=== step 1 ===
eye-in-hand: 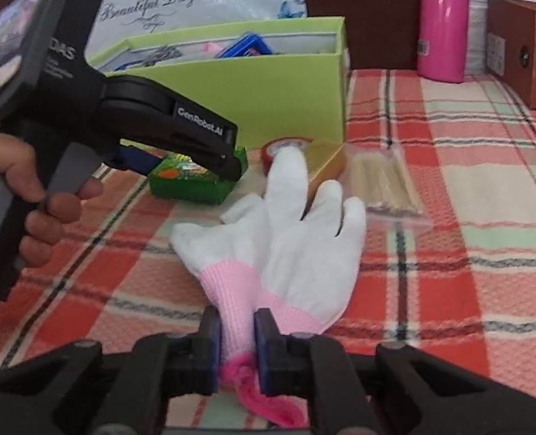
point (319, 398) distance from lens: 3 inches.
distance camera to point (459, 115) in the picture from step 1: 15 inches.
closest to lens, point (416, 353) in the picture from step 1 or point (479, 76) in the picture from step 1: Point (416, 353) in the picture from step 1.
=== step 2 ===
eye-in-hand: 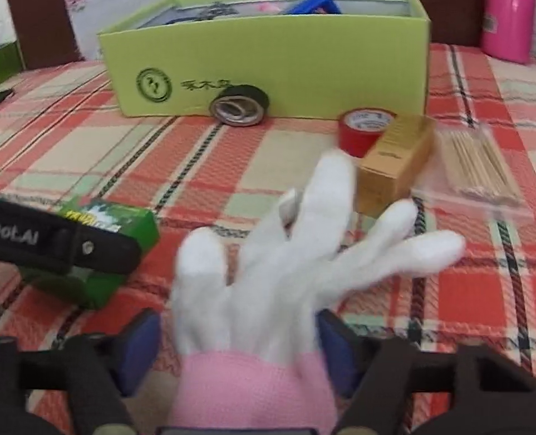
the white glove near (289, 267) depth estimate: 6 inches.
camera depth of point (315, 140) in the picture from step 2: 12 inches.
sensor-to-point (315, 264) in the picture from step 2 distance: 6 inches.
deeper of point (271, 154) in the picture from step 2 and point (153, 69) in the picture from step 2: Point (153, 69) in the picture from step 2.
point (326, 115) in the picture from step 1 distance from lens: 13 inches.
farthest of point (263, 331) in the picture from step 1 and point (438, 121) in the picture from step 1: Point (438, 121) in the picture from step 1.
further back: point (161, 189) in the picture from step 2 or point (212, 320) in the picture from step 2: Point (161, 189) in the picture from step 2.
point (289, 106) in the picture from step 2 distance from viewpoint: 13 inches.
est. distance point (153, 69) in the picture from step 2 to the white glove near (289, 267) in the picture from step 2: 10 inches.
